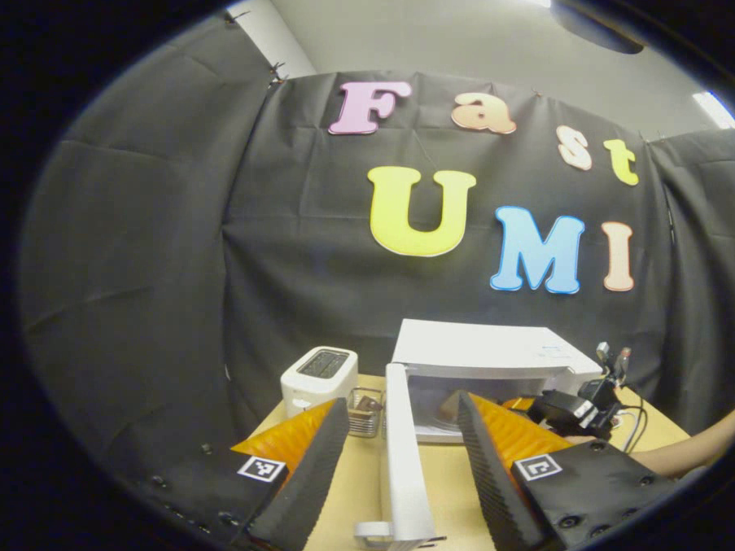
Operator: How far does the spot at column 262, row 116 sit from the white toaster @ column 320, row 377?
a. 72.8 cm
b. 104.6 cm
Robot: b. 104.6 cm
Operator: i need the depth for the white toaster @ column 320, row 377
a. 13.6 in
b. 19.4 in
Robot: b. 19.4 in
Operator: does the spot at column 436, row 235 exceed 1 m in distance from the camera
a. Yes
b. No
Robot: b. No
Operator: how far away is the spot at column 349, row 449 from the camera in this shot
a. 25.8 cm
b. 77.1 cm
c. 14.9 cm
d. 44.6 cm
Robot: d. 44.6 cm
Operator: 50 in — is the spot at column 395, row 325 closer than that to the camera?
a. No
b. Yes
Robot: b. Yes
